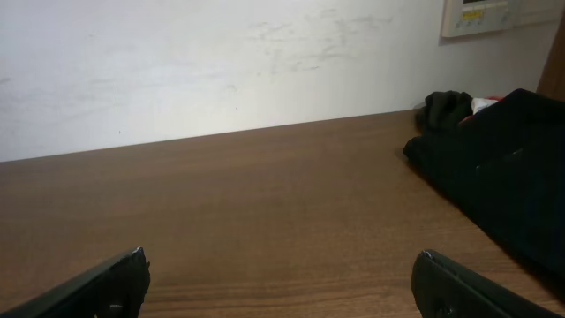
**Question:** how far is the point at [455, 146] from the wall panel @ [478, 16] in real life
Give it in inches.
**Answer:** Roughly 12.3 inches.

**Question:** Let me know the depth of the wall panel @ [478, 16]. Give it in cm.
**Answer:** Roughly 55.0 centimeters.

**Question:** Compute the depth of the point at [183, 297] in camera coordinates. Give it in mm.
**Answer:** Roughly 287 millimeters.

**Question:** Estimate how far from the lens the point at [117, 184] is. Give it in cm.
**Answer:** Roughly 50.2 centimeters.

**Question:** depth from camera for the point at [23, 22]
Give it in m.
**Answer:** Roughly 0.516 meters.

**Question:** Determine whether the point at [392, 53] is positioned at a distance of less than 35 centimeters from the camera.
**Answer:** Nope.

